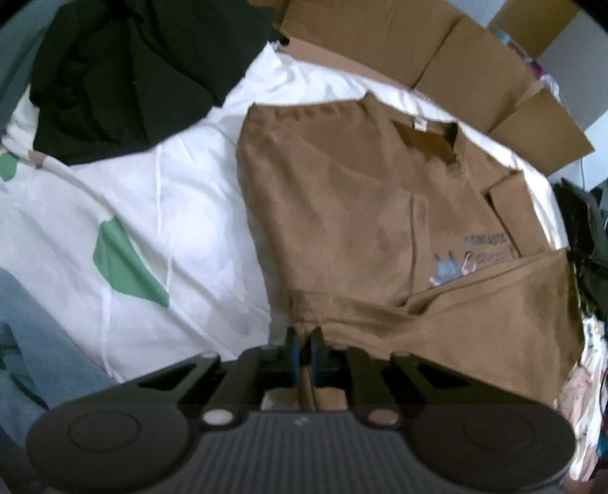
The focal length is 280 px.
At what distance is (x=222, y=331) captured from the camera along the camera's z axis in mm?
201

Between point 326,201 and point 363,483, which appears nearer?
point 363,483

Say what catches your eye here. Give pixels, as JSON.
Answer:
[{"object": "light blue denim leg", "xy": [42, 342]}, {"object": "white bedsheet", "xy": [182, 213]}]

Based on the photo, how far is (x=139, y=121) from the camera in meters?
0.208

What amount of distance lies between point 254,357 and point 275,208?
139mm

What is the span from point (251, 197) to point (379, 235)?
112 mm

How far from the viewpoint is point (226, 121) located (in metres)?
0.276

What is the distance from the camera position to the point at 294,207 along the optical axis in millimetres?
218

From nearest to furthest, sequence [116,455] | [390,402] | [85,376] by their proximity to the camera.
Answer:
[116,455], [390,402], [85,376]

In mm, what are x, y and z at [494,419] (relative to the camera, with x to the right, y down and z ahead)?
(44, 38, 46)

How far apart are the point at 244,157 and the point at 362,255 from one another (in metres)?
0.131

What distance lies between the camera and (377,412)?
57 mm

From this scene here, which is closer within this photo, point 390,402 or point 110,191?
point 390,402

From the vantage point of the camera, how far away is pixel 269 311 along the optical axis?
0.741ft

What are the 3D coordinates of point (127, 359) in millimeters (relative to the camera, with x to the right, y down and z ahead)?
(-126, 73, 160)

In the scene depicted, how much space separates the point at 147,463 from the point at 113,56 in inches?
11.56

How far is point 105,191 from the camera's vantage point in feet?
0.595

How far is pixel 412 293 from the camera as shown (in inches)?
8.92
